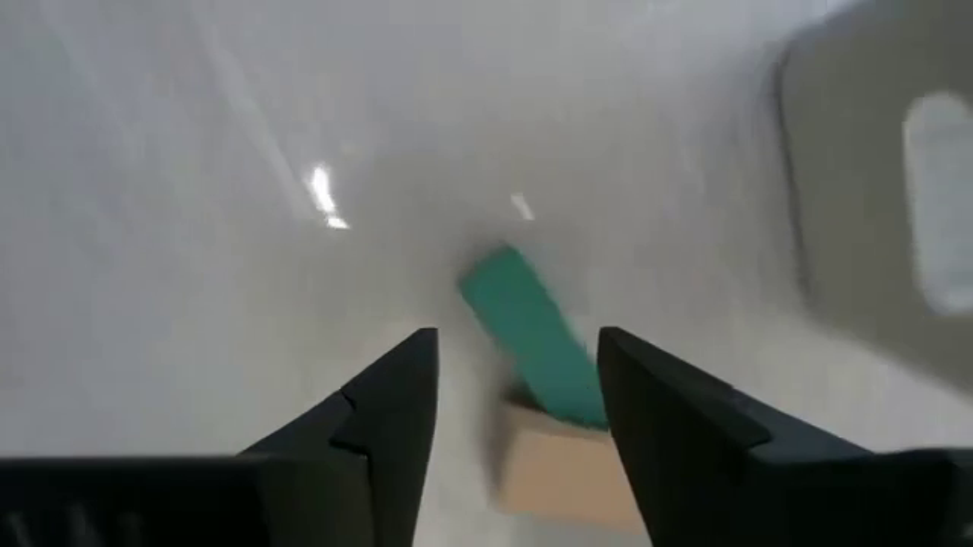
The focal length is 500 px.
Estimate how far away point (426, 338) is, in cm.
9.8
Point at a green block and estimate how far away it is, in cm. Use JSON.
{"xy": [531, 353], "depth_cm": 16.6}
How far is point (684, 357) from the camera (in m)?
0.191
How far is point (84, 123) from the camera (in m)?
0.160
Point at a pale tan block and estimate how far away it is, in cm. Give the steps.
Location: (566, 465)
Edges: (563, 518), (579, 427)
Size in pixels = √((579 - 563)² + (518 - 427)²) = 92 px
Actual size ≈ 3.1 cm
Distance from the camera = focal length × actual size / size in pixels = 500 × 3.1 / 92 = 16.8 cm
